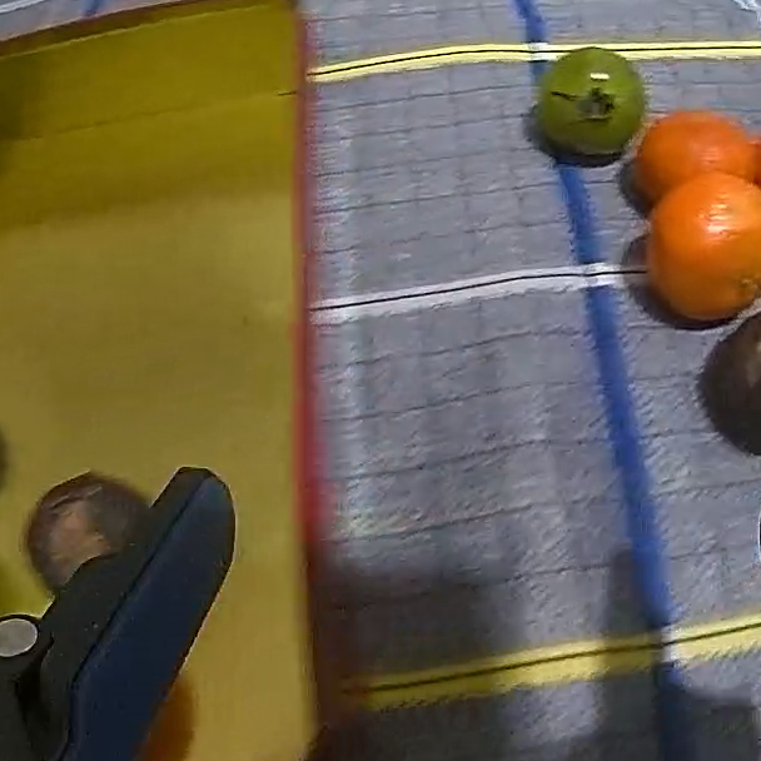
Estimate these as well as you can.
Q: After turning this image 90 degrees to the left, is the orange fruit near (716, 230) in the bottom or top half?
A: top
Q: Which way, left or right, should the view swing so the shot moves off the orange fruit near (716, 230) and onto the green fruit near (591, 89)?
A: left
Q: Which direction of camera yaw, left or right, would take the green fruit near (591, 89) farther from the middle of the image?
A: left
